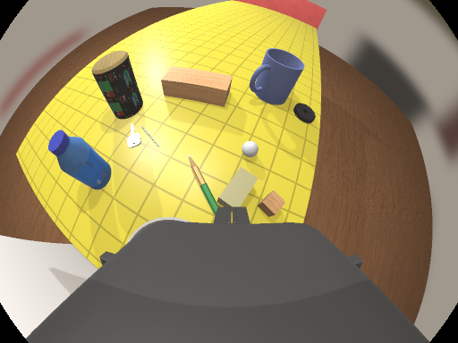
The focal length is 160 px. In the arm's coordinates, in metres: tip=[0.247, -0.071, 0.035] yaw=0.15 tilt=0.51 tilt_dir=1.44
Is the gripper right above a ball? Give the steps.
Ball: pixel (250, 148)
Where the gripper would land: (219, 227)
Gap right in the picture ≈ 0.042 m
Gap up in the picture ≈ 0.115 m
Picture right, in the arm's axes = (cos(yaw), sin(yaw)) = (cos(0.15), sin(0.15)) = (0.989, 0.149)
Picture up, in the arm's axes = (-sin(yaw), cos(yaw)) = (-0.149, 0.989)
Move = gap right × picture right + gap up × picture up = 0.042 × (0.989, 0.149) + 0.115 × (-0.149, 0.989) = (0.024, 0.120) m
Target = tip + move = (0.247, -0.071) + (0.024, 0.120) = (0.271, 0.049) m
Distance to move = √(0.024² + 0.120²) = 0.122 m
Lined up (within 0.02 m)? 0.122 ≥ 0.02, so no
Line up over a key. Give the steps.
Key: pixel (133, 138)
Where the gripper would land: (219, 227)
Gap right in the picture ≈ -0.156 m
Gap up in the picture ≈ 0.134 m
Picture right, in the arm's axes = (cos(yaw), sin(yaw)) = (cos(0.15), sin(0.15)) = (0.989, 0.149)
Picture up, in the arm's axes = (-sin(yaw), cos(yaw)) = (-0.149, 0.989)
Move = gap right × picture right + gap up × picture up = -0.156 × (0.989, 0.149) + 0.134 × (-0.149, 0.989) = (-0.174, 0.109) m
Target = tip + move = (0.247, -0.071) + (-0.174, 0.109) = (0.073, 0.038) m
Distance to move = √((-0.174)² + 0.109²) = 0.205 m
Lined up before the move (within 0.02 m)? 0.205 ≥ 0.02, so no
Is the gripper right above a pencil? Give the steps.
Pencil: pixel (204, 186)
Where the gripper would land: (219, 227)
Gap right in the picture ≈ -0.024 m
Gap up in the picture ≈ 0.056 m
Picture right, in the arm's axes = (cos(yaw), sin(yaw)) = (cos(0.15), sin(0.15)) = (0.989, 0.149)
Picture up, in the arm's axes = (-sin(yaw), cos(yaw)) = (-0.149, 0.989)
Move = gap right × picture right + gap up × picture up = -0.024 × (0.989, 0.149) + 0.056 × (-0.149, 0.989) = (-0.032, 0.052) m
Target = tip + move = (0.247, -0.071) + (-0.032, 0.052) = (0.215, -0.019) m
Distance to move = √((-0.032)² + 0.052²) = 0.061 m
Lined up (within 0.02 m)? 0.061 ≥ 0.02, so no
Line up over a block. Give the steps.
Block: pixel (237, 188)
Where the gripper would land: (219, 227)
Gap right in the picture ≈ 0.020 m
Gap up in the picture ≈ 0.048 m
Picture right, in the arm's axes = (cos(yaw), sin(yaw)) = (cos(0.15), sin(0.15)) = (0.989, 0.149)
Picture up, in the arm's axes = (-sin(yaw), cos(yaw)) = (-0.149, 0.989)
Move = gap right × picture right + gap up × picture up = 0.020 × (0.989, 0.149) + 0.048 × (-0.149, 0.989) = (0.013, 0.050) m
Target = tip + move = (0.247, -0.071) + (0.013, 0.050) = (0.260, -0.021) m
Distance to move = √(0.013² + 0.050²) = 0.052 m
Lined up before the move (within 0.02 m)? 0.052 ≥ 0.02, so no
